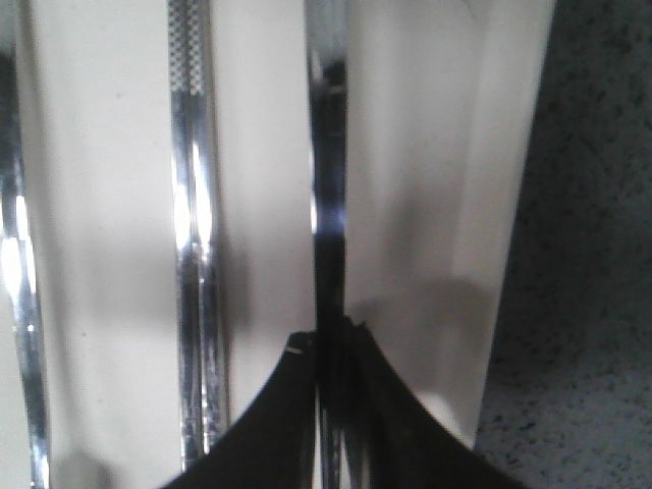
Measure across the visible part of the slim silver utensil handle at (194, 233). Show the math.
Actual span ≈ 1.0 cm
Edge pixels: (176, 234), (217, 232)
Apparent span = √((217 - 176)² + (234 - 232)²) = 41 px
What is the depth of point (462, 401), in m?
0.139
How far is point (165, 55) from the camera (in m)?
0.115
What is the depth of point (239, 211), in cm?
12.5
